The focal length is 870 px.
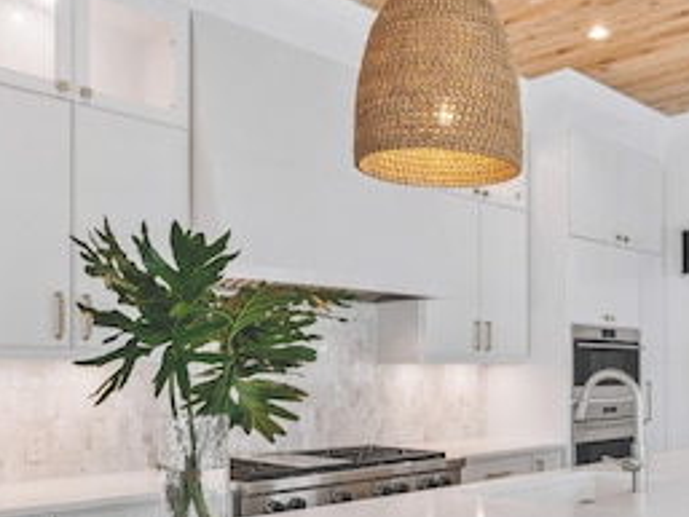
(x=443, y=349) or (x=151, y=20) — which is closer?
(x=151, y=20)

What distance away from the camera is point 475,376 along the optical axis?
5009 millimetres

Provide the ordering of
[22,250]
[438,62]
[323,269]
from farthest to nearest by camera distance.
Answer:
1. [323,269]
2. [22,250]
3. [438,62]

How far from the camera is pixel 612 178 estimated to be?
5034 mm

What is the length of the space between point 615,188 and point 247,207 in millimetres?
2402

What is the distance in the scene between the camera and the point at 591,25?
413cm

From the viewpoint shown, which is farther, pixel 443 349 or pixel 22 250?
pixel 443 349

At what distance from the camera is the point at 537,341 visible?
15.6 feet

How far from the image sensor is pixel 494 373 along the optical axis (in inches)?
197

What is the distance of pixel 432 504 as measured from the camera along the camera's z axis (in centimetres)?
234

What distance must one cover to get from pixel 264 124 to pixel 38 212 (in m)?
0.98

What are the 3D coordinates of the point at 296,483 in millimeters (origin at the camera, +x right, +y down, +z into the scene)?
(-176, 872, 3361)

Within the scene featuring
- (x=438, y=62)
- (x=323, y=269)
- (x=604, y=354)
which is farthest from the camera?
(x=604, y=354)

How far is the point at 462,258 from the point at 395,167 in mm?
2387

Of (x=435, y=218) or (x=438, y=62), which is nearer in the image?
(x=438, y=62)

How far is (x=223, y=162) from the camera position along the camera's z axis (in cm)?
364

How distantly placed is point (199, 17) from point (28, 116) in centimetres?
82

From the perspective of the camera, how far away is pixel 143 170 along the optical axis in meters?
3.50

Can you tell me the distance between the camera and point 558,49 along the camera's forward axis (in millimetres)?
4463

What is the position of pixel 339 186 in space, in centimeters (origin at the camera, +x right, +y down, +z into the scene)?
(0, -30, 399)

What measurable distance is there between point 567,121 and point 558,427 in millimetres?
1691

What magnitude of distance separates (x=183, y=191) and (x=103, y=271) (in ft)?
6.39

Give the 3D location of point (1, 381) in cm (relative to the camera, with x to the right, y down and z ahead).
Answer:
(-120, 47, 344)
